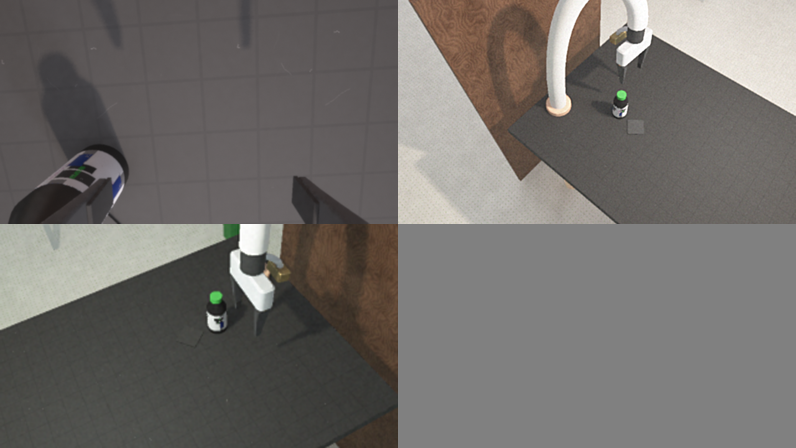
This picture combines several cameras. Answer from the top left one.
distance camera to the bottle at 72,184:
0.171 meters
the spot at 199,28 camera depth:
0.214 meters
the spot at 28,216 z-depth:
0.146 meters
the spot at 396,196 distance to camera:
0.244 meters
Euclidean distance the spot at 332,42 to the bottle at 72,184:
0.221 meters
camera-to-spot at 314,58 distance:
0.218 meters
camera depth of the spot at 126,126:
0.234 meters
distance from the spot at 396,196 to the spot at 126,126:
0.256 meters
